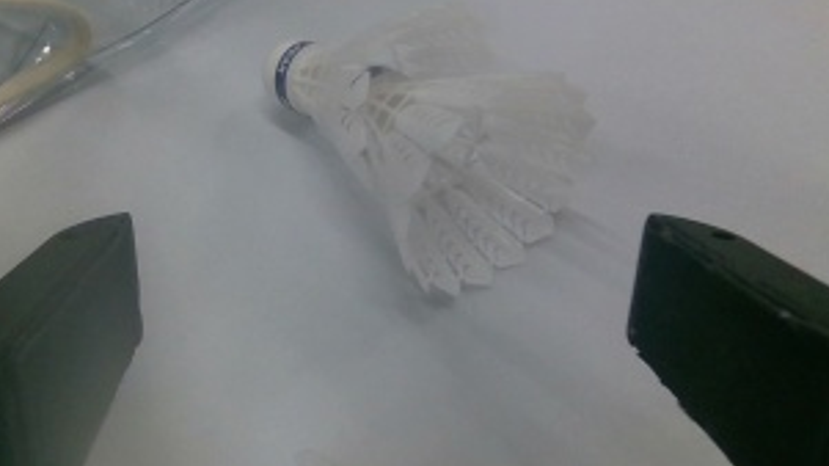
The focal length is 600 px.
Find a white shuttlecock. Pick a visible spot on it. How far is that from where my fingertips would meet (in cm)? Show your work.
Where the fingertips would meet: pixel (376, 249), depth ~ 11.2 cm
White shuttlecock: pixel (453, 133), depth ~ 15.4 cm
Forward = object depth - fingertip depth = 15.4 - 11.2 = 4.2 cm
Right of the fingertips ~ 2.3 cm
Down from the fingertips ~ -2.7 cm
Straight-line distance = sqrt(forward**2 + right**2 + down**2) = sqrt(4.2**2 + 2.3**2 + (-2.7)**2) = 5.5 cm
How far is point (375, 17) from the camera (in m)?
0.251
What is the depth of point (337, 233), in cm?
19.2
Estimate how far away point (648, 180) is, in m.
0.184
